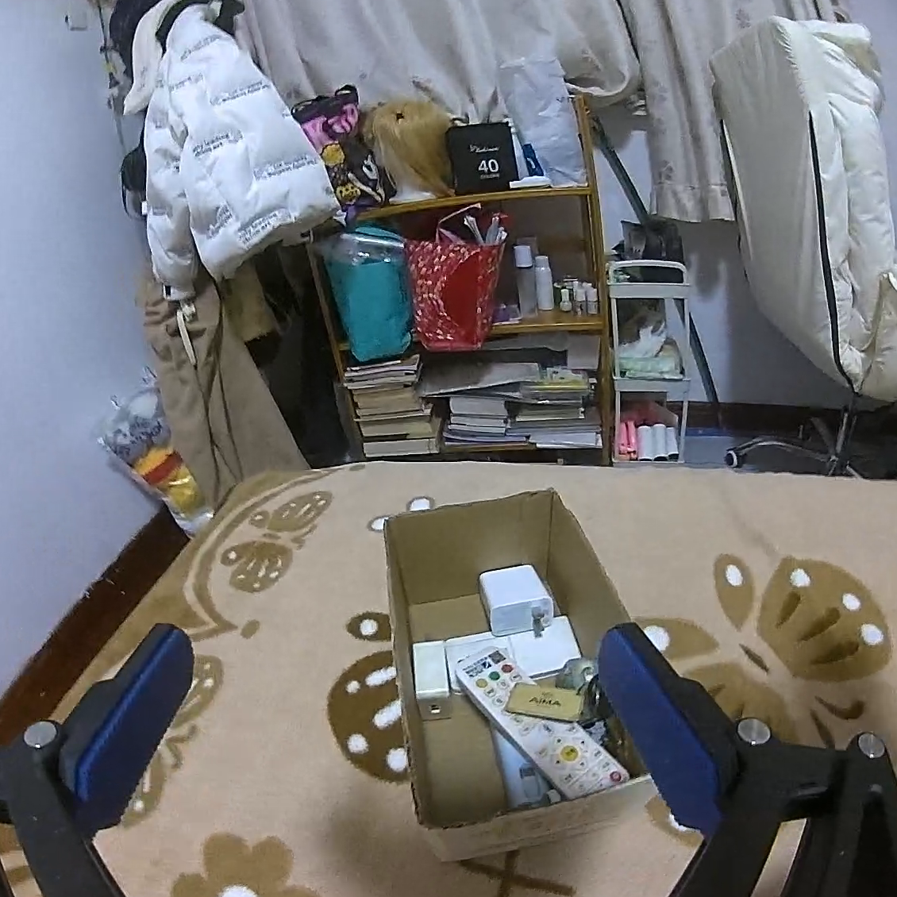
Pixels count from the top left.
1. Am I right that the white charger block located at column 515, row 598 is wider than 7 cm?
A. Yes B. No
B
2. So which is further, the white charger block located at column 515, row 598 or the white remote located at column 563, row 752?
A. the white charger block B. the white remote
A
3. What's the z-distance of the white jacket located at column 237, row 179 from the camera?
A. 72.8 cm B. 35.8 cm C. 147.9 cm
A
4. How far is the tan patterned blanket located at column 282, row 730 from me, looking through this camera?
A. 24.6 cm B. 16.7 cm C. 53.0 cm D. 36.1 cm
D
